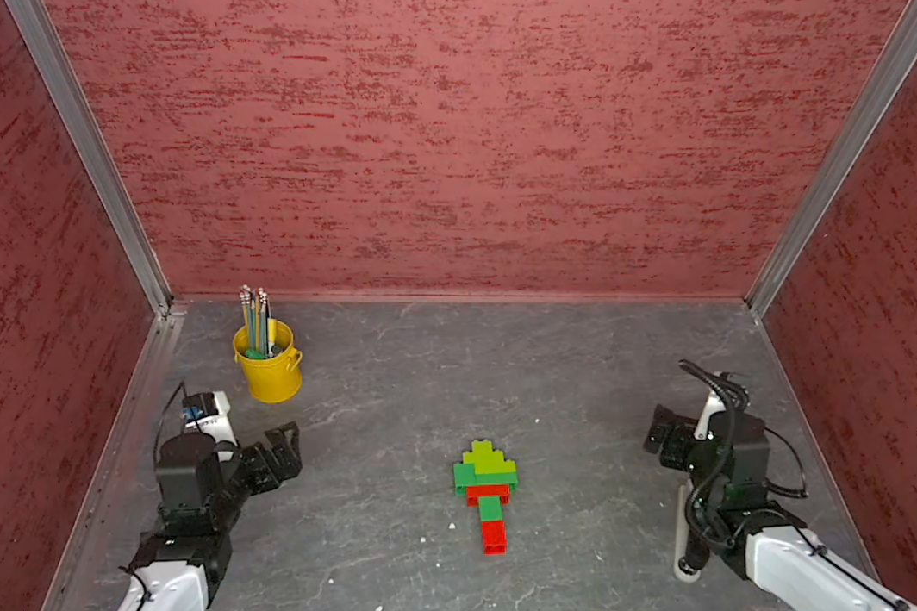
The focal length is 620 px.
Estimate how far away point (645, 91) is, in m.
0.93
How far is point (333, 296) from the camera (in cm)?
126.2
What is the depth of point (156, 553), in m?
0.62
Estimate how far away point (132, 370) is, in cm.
118.4
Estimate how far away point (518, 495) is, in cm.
96.5
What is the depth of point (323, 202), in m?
1.08
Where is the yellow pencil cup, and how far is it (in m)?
(274, 369), 1.014 m
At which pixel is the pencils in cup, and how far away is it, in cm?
(257, 321), 100.3 cm
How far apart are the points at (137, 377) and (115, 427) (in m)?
0.11
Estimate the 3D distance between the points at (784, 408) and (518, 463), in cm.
49.1
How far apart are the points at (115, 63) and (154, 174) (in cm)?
18.7
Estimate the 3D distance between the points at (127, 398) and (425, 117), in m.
0.73
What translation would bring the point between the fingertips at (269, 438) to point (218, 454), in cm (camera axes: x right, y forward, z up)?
-0.8, -18.3, 0.5
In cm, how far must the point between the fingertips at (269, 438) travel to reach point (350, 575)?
22.8
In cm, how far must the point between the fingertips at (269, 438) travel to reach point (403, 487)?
23.1
